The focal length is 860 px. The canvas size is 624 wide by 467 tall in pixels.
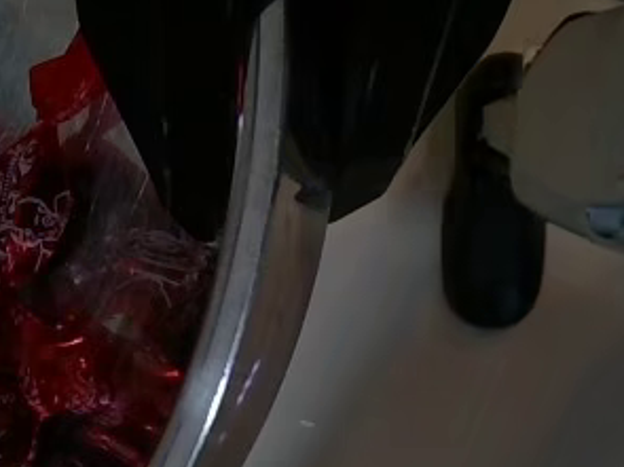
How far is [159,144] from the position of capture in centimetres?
7.8

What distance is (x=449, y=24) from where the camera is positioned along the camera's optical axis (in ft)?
0.24

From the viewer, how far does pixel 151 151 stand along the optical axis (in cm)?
8.0

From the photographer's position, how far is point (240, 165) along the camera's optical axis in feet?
0.27

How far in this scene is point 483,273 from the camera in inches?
26.28

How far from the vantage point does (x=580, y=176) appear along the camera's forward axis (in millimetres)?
365

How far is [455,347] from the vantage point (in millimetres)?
676

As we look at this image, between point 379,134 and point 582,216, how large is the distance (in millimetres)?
303

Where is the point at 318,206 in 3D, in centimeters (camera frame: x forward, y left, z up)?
(9.0, 0.0, 0.3)

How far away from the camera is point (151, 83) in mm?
75

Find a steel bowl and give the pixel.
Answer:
(208, 453)

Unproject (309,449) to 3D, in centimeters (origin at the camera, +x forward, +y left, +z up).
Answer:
(67.6, 0.2, -17.1)
